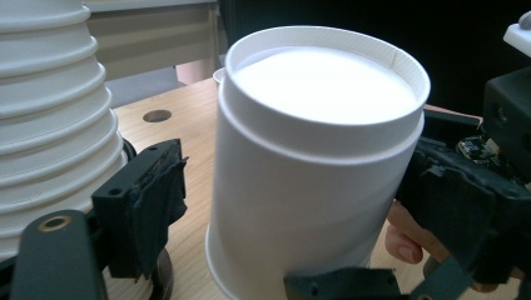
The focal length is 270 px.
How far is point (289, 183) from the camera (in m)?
0.076
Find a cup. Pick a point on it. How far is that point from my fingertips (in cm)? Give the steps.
Where the fingertips would meet: at (289, 165), depth ≈ 11.2 cm
Cup: at (286, 121), depth ≈ 6.8 cm
Ahead = object depth − fingertip depth = 6.8 − 11.2 = -4.4 cm
Right of the fingertips ≈ -0.5 cm
Down from the fingertips ≈ -1.4 cm
Distance = √(ahead² + right² + down²) = √((-4.4)² + (-0.5)² + (-1.4)²) = 4.6 cm
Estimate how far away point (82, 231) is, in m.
0.060
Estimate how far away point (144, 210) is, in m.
0.072
